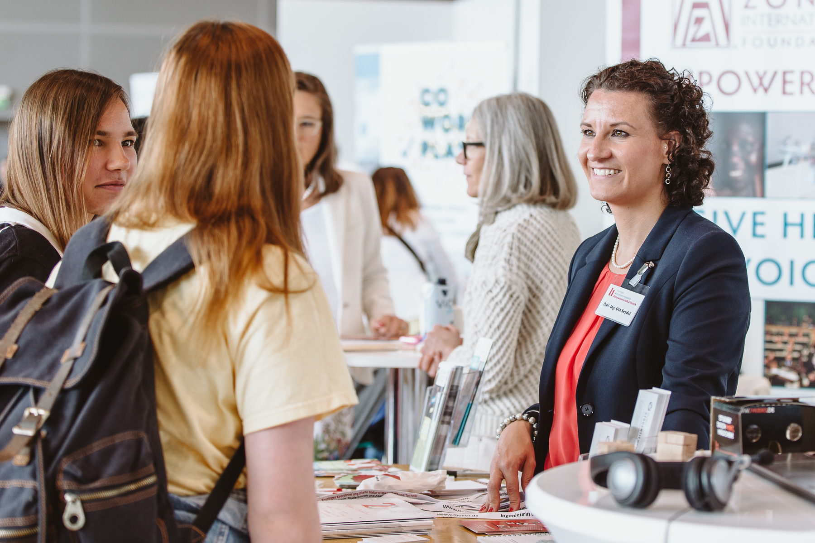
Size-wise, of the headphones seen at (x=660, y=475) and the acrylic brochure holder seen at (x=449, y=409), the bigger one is the acrylic brochure holder.
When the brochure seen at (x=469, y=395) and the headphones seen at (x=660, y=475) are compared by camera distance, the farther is the brochure.
